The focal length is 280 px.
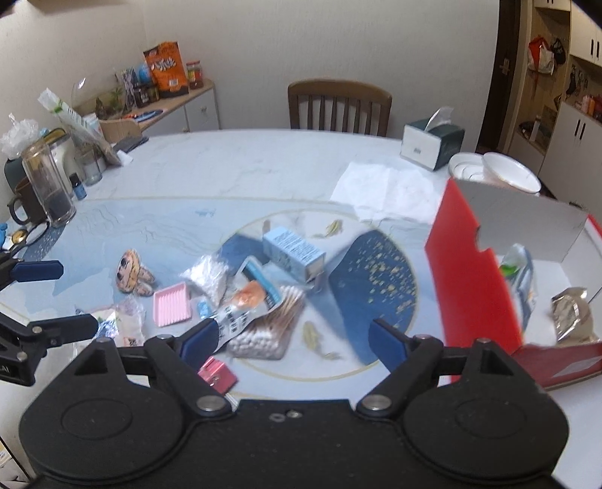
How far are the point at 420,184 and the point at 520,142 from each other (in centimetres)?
274.7

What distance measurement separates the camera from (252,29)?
0.897m

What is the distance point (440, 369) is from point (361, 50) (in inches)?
49.49

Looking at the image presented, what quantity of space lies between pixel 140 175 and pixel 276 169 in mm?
299

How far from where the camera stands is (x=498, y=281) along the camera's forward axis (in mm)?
169

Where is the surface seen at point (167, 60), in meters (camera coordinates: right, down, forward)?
(-0.526, -0.805, 0.846)

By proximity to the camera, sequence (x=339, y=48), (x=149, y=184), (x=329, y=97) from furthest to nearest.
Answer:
1. (x=329, y=97)
2. (x=339, y=48)
3. (x=149, y=184)

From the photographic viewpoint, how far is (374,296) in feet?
0.967

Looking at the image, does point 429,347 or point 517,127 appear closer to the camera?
point 429,347

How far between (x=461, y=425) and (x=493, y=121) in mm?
3335

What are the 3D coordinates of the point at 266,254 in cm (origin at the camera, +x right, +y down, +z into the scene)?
(-3.6, -0.3, 33.7)

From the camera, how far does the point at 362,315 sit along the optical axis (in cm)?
27.8

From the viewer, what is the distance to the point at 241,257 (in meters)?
0.341

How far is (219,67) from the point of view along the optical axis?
1038 mm

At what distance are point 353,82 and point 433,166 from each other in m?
0.748

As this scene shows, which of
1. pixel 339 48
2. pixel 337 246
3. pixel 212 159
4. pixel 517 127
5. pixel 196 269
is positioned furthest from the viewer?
pixel 517 127

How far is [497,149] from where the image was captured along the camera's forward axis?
2.365 metres

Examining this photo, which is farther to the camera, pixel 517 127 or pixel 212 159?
pixel 517 127

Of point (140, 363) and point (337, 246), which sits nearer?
point (140, 363)

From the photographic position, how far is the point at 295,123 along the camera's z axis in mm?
1180

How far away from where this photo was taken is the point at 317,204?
1.361 feet

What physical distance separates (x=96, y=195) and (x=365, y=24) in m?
1.144

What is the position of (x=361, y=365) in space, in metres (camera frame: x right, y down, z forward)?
(0.060, 0.099, 0.240)
